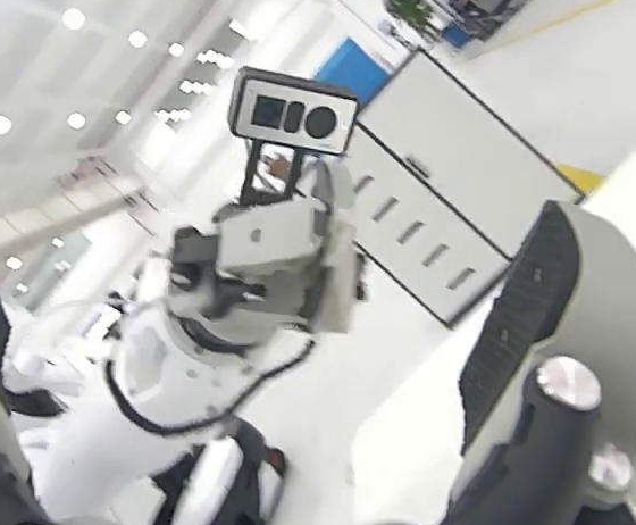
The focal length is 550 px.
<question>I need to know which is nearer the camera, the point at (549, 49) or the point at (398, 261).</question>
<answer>point at (398, 261)</answer>
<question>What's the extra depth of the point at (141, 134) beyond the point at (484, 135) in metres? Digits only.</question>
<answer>3.51</answer>
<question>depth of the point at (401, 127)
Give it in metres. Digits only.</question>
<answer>2.27</answer>
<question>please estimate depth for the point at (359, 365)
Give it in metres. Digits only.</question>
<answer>2.82</answer>
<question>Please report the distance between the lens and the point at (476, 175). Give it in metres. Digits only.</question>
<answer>2.30</answer>
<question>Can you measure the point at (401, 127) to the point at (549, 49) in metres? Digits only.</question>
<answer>2.87</answer>
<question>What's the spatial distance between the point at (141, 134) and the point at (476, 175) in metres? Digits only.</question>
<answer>4.45</answer>
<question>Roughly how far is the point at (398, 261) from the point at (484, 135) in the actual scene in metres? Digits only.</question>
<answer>0.61</answer>
